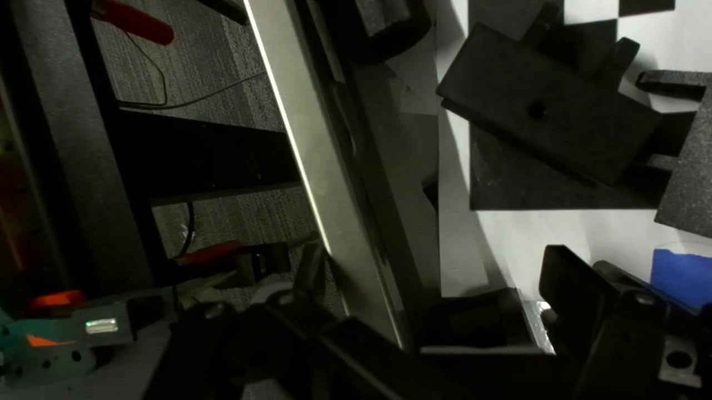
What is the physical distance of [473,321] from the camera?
7.81 inches

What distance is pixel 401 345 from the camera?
0.482 ft

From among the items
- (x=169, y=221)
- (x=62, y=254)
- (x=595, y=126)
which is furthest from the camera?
(x=169, y=221)

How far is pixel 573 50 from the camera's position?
0.597 feet

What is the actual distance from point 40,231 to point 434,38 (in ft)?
0.80

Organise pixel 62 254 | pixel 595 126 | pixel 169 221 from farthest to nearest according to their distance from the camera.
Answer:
pixel 169 221, pixel 62 254, pixel 595 126

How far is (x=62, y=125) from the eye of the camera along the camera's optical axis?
24.1 cm

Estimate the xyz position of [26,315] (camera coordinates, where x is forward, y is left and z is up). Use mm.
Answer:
(225, 182, -62)

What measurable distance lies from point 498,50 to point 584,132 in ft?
0.15

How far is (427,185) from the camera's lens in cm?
20.8

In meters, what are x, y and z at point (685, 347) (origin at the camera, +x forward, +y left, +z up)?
(0.111, -0.089, -0.040)

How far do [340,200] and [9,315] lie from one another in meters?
0.20

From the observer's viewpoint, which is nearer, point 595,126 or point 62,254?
point 595,126

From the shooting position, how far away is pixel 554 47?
0.18 metres

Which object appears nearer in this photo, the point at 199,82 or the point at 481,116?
the point at 481,116

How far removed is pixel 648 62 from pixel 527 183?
7.0 centimetres

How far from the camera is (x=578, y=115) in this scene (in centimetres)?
15.2

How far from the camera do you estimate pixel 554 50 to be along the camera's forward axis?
0.603 ft

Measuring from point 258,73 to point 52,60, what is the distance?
804mm

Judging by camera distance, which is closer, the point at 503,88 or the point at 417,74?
the point at 503,88

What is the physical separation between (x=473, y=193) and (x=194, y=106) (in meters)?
1.02

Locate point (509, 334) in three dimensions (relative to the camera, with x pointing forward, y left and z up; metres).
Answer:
(0.172, -0.064, -0.056)

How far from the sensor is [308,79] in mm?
147
